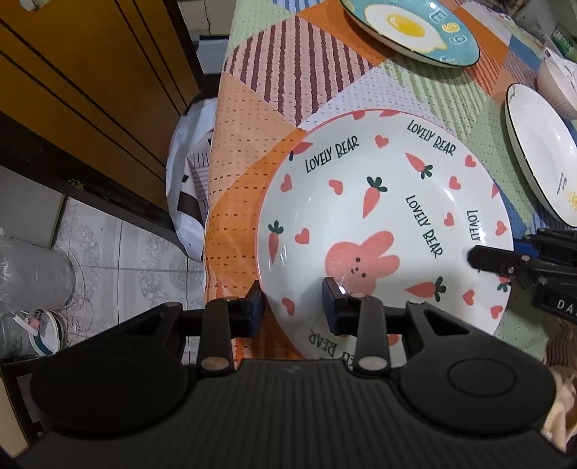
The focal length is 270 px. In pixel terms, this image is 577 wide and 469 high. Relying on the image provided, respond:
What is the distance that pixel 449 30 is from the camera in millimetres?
260

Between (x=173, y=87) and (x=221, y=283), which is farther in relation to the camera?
(x=173, y=87)

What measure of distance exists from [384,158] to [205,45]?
1.407 metres

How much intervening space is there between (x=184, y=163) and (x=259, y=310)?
441 millimetres

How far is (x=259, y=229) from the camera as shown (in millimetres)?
152

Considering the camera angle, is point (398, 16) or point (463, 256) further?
point (398, 16)

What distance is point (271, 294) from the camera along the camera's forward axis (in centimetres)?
14.5

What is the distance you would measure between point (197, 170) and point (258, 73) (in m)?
0.306

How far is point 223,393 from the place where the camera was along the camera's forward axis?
0.161ft

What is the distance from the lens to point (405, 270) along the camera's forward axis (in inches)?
7.04

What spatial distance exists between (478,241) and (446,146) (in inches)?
3.22

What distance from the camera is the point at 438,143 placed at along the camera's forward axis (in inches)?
7.28

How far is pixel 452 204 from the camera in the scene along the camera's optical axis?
0.190 meters

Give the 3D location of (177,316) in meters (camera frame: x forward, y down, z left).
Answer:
(0.085, 0.034, 0.041)

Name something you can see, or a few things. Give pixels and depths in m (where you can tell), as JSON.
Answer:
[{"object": "ribbed white bowl", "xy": [555, 86]}, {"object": "white plate", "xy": [379, 201], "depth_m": 0.190}, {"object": "wooden cabinet", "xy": [90, 90], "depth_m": 0.236}, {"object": "teal fried-egg plate", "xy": [411, 28], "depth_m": 0.258}]

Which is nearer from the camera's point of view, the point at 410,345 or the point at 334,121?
the point at 410,345

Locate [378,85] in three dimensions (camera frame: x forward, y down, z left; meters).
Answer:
(0.231, -0.134, -0.085)

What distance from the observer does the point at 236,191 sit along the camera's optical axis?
193 millimetres
